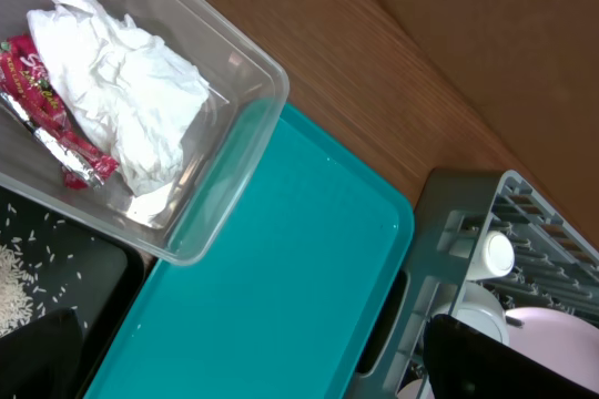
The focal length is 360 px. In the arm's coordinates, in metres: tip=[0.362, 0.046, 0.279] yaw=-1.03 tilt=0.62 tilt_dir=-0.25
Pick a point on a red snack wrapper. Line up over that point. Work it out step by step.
Red snack wrapper: at (10, 61)
Going straight down, the gripper lands at: (131, 232)
Offset right in the picture ≈ -0.085 m
Offset up in the picture ≈ 0.132 m
Picture right, in the arm's axes = (cos(yaw), sin(yaw)) = (cos(-1.03), sin(-1.03)) = (0.515, -0.857)
Picture up, in the arm's axes = (-sin(yaw), cos(yaw)) = (0.857, 0.515)
Move = offset right × picture right + offset up × picture up = -0.085 × (0.515, -0.857) + 0.132 × (0.857, 0.515) = (0.069, 0.141) m
Goal = tip + move = (0.362, 0.046) + (0.069, 0.141) = (0.431, 0.187) m
Length of the move = √(0.069² + 0.141²) = 0.157 m
Lined up before the move (within 0.02 m)? 0.157 ≥ 0.02, so no
